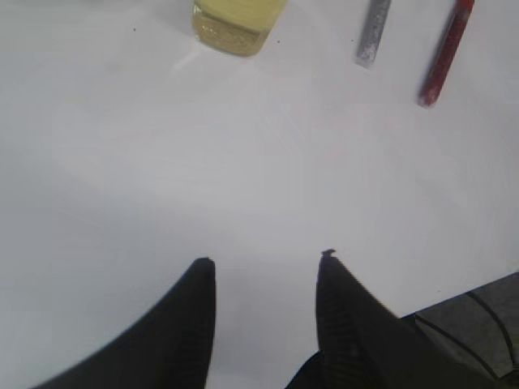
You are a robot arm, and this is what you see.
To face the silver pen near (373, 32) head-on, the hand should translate 9.3 centimetres to the right and 6.8 centimetres up.
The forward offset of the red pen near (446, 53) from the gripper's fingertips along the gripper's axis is 27.6 centimetres.
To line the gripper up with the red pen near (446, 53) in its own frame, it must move 5.0 centimetres up.
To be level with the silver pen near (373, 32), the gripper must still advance 26.6 centimetres.
